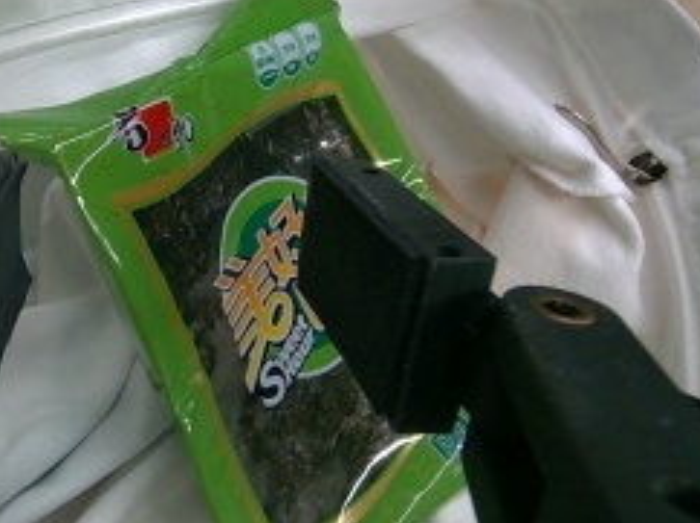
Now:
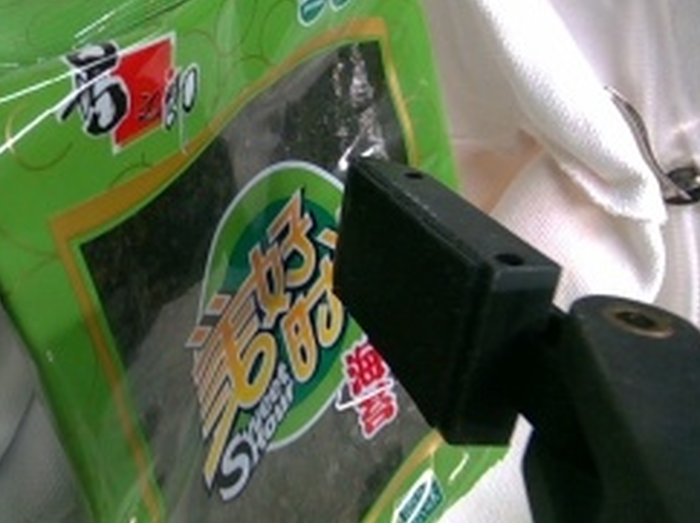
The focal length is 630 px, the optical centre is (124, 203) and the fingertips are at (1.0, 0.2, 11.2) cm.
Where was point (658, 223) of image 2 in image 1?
[622, 197]
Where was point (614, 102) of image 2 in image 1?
[559, 112]
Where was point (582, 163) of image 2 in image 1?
[545, 163]
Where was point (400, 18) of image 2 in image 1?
[349, 80]
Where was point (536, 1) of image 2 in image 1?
[480, 54]
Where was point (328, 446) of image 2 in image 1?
[355, 385]
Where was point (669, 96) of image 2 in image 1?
[609, 102]
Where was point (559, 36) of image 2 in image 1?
[505, 75]
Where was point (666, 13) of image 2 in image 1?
[581, 42]
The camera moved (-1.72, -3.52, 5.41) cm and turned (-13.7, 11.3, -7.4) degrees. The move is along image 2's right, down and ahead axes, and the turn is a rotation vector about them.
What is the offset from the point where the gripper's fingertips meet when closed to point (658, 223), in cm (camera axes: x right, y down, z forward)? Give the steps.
In image 1: (622, 197)
Lens distortion: small
Corrected for the turn = (622, 197) rotated by (13.7, -11.3, 7.4) degrees = (458, 104)
Shift in x = 458 - 658 = -200 px
Pixels from centre = 458 - 124 = 334 px
Depth = (focal length × move right - pixels from centre × move ahead) / shift = (630 × (-1.72) - 334 × 5.41) / (-200) = (-1083.6 - 1806.94) / (-200) = -2890.54 / (-200) = 14.5 cm
Right of the camera ≈ 12.5 cm
Down from the camera ≈ 0.5 cm
Offset = (right, down, depth) - fingertips = (12.5, 0.5, 14.5) - (1.0, 0.2, 11.2) = (11.5, 0.3, 3.3) cm
Is that point where the fingertips would close? no
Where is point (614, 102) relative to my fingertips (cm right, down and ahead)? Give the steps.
In image 1: (559, 112)
Lens distortion: small
Corrected for the turn = (559, 112) rotated by (13.7, -11.3, 7.4) degrees = (429, 17)
Shift in x = 429 - 614 = -185 px
Pixels from centre = 429 - 124 = 305 px
Depth = (focal length × move right - pixels from centre × move ahead) / shift = (630 × (-1.72) - 305 × 5.41) / (-185) = (-1083.6 - 1650.05) / (-185) = -2733.65 / (-185) = 14.8 cm
Right of the camera ≈ 11.7 cm
Down from the camera ≈ -2.4 cm
Offset = (right, down, depth) - fingertips = (11.7, -2.4, 14.8) - (1.0, 0.2, 11.2) = (10.7, -2.6, 3.6) cm
Is that point where the fingertips would close? no
